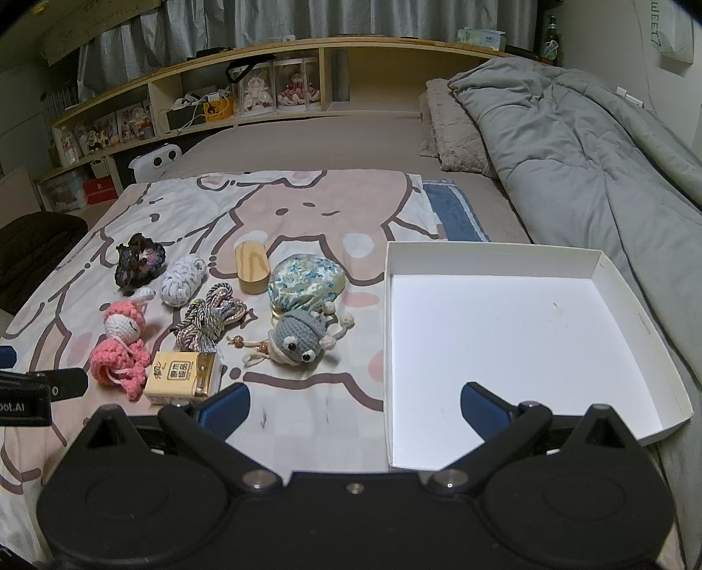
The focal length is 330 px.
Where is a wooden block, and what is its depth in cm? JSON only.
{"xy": [252, 264], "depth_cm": 41.3}
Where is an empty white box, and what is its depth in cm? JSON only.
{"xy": [617, 284], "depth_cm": 32.8}
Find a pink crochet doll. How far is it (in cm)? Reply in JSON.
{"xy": [121, 345], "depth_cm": 28.1}
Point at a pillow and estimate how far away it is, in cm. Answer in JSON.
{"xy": [451, 132], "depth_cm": 73.0}
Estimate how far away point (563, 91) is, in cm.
61.4
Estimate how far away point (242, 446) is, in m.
0.251
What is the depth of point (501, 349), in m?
0.321
